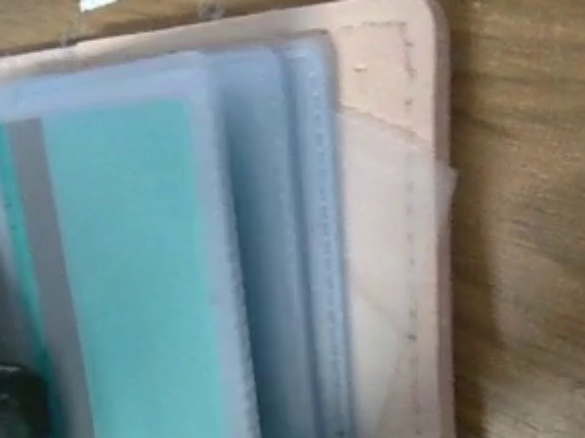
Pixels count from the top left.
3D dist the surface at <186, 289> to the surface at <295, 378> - 0.7 inches
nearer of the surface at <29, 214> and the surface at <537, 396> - the surface at <537, 396>
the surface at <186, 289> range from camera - 4.0 inches
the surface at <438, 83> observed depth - 3.5 inches
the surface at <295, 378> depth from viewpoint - 4.0 inches
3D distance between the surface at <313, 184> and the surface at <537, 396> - 1.4 inches
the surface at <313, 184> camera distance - 3.8 inches
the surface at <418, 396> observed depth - 3.7 inches
